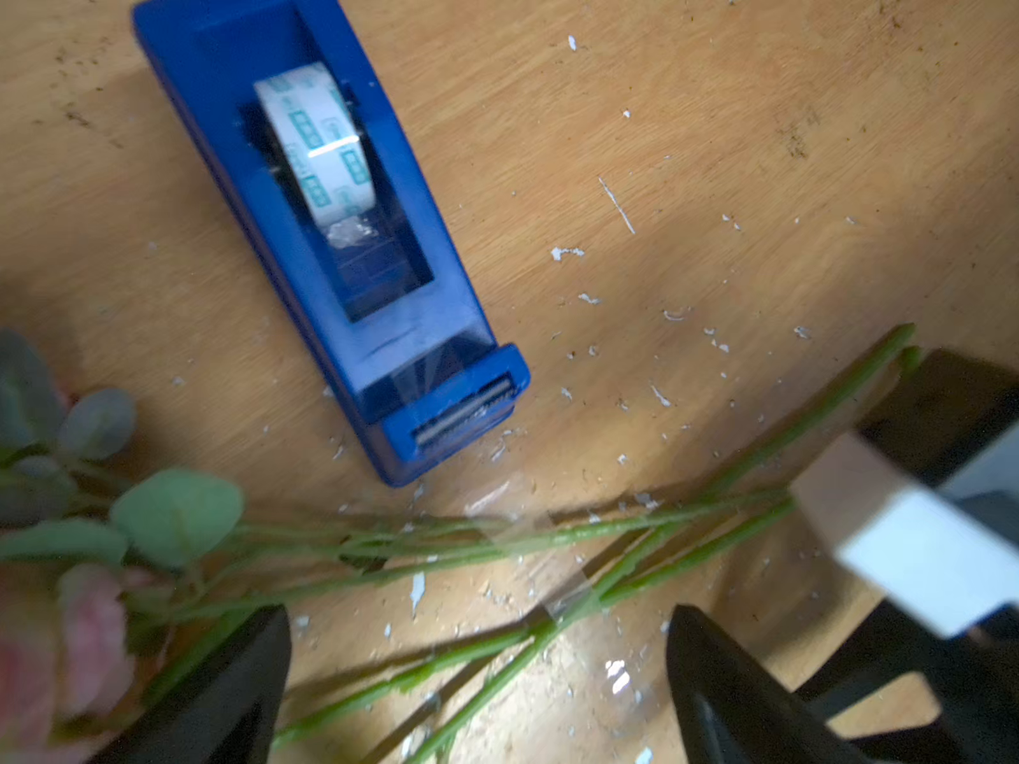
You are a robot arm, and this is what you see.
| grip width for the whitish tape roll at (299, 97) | 0.8 inches |
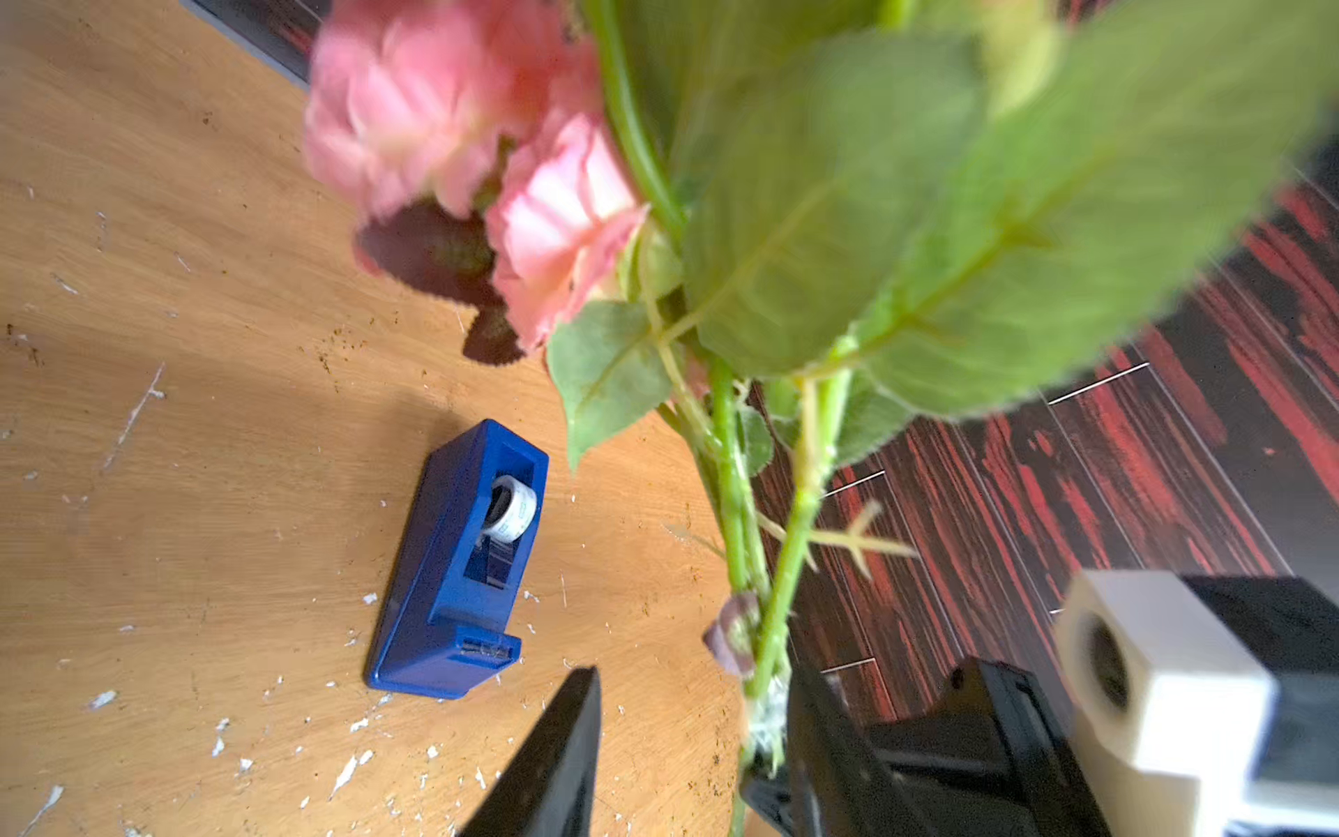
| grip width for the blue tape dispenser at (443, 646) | 3.1 inches |
